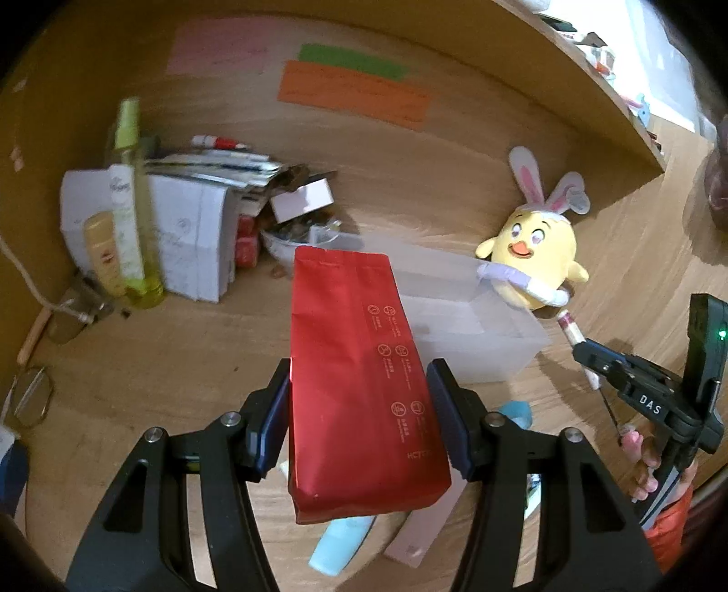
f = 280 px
Of the desk seen at (159, 355) and the surface at (314, 465), the one nearer the lens is the surface at (314, 465).
Of the surface at (303, 187) and the red foil pouch seen at (360, 364), the one nearer the lens is the red foil pouch seen at (360, 364).
Of the surface at (301, 346) and the surface at (150, 336), the one nearer the lens is the surface at (301, 346).
Of the surface at (308, 493) and the surface at (245, 291), the one nearer the lens is the surface at (308, 493).
The distance from the camera to the surface at (157, 111) comes out to 25 centimeters.
